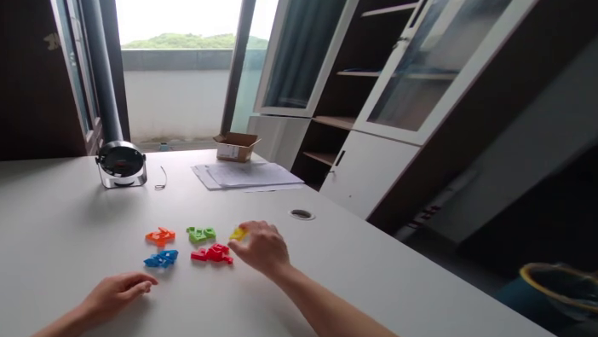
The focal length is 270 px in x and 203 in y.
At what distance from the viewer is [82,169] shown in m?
0.808

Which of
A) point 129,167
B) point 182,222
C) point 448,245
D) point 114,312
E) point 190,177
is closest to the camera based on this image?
point 114,312

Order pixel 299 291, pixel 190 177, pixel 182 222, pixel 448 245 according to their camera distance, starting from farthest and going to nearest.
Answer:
pixel 448 245 > pixel 190 177 > pixel 182 222 > pixel 299 291

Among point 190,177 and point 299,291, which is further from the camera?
point 190,177

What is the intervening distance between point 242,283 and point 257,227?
0.143 m

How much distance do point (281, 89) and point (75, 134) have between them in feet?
5.363

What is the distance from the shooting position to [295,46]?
2.090 metres

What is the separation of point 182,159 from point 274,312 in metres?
0.855

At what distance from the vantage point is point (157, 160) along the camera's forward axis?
0.996m

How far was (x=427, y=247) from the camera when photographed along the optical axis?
7.134 ft

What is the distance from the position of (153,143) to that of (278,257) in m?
3.073

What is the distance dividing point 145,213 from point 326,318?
19.62 inches

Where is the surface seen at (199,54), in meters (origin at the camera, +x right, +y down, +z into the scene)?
(-0.934, -1.480, 2.832)

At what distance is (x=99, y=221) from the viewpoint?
0.523m

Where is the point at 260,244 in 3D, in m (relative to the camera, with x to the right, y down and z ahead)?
(-0.052, 0.170, 0.472)

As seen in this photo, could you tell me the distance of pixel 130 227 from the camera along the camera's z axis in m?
0.537

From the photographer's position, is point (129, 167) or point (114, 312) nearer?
point (114, 312)

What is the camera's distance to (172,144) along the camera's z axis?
9.849 feet

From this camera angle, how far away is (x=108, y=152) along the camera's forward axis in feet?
2.279

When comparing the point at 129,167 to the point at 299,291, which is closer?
the point at 299,291

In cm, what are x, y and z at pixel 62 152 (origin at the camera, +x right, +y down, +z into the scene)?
(-88.1, -13.6, 85.2)

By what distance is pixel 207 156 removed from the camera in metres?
1.144

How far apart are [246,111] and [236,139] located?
1.276 m
